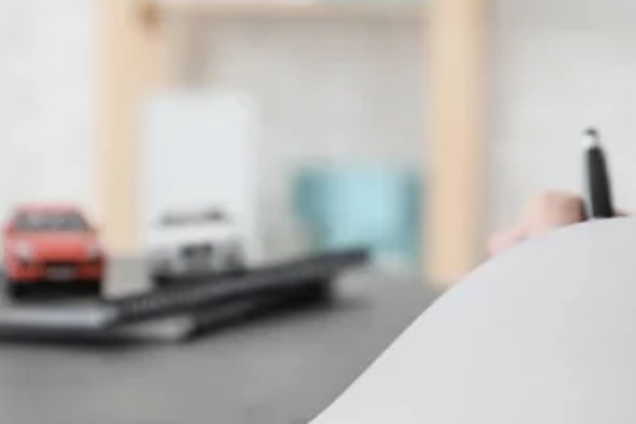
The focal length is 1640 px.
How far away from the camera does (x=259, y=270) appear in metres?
1.37

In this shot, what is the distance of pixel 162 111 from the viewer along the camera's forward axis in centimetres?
188

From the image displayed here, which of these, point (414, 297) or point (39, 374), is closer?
point (39, 374)

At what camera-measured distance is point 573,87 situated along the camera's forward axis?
3141 millimetres

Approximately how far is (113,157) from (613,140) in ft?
3.17

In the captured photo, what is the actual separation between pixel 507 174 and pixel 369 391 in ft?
8.16

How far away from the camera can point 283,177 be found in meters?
3.26

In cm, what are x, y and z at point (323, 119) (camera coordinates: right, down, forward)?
(1, -18, 326)

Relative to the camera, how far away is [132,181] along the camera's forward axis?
3.20 m

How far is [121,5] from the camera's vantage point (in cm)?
320

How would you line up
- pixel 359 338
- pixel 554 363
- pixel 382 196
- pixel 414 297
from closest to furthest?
pixel 554 363, pixel 359 338, pixel 414 297, pixel 382 196

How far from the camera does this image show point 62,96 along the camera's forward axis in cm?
358

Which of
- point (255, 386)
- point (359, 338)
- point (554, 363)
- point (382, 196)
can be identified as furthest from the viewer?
point (382, 196)

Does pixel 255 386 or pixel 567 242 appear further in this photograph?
pixel 255 386

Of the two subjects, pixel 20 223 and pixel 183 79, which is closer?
pixel 20 223

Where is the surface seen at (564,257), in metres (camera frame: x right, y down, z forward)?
(0.11, 0.02, 0.73)

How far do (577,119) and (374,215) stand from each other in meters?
0.44

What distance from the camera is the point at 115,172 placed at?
126 inches

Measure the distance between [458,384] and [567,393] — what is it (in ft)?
0.15

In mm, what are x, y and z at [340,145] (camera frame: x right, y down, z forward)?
(44, -132, 3255)

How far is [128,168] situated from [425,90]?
0.60m

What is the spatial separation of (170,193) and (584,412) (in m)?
1.17

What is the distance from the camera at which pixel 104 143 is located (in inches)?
127
